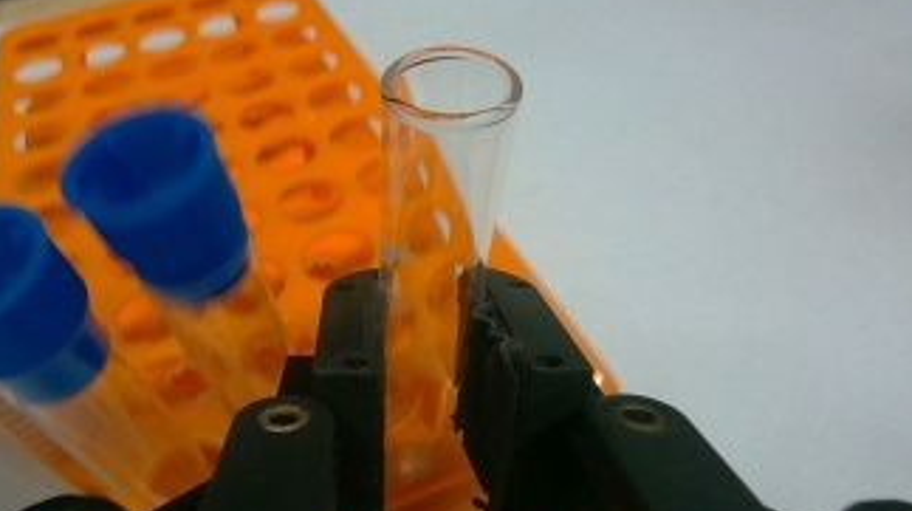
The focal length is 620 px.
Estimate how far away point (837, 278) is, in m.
0.19
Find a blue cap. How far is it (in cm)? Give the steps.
Location: (148, 187)
Endpoints: (102, 129), (244, 271)
Size in pixels = sqrt((244 - 102)**2 + (271 - 129)**2) = 201 px
Physical size ~ 2.2 cm
Distance from the camera = focal length * physical size / size in pixels = 620 * 2.2 / 201 = 6.8 cm
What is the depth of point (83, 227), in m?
0.17
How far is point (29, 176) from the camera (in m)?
0.18
